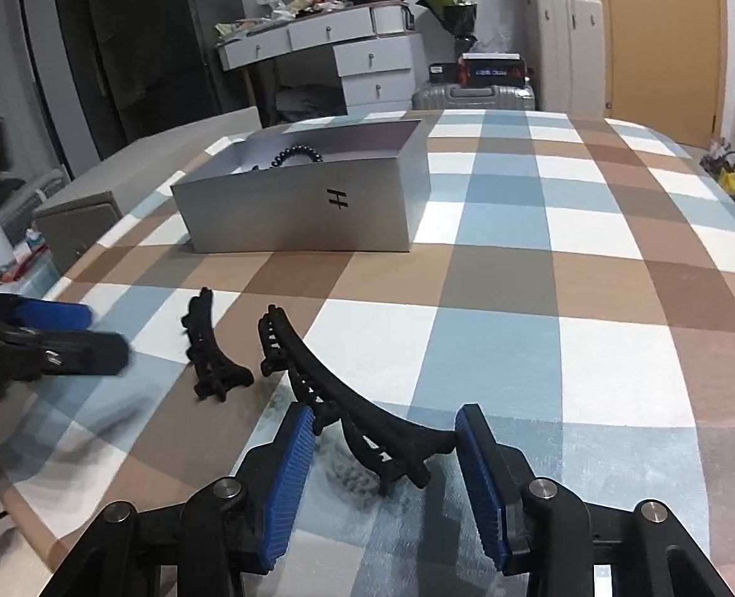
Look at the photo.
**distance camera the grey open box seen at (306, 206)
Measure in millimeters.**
244 mm.

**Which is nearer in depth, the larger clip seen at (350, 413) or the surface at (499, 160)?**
The larger clip seen at (350, 413).

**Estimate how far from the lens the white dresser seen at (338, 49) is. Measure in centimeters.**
146.7 cm.

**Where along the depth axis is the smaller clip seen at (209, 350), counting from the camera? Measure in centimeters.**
19.2 cm.

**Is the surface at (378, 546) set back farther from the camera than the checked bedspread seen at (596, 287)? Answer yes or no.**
No.

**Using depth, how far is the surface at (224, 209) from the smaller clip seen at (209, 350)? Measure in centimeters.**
11.9 cm.

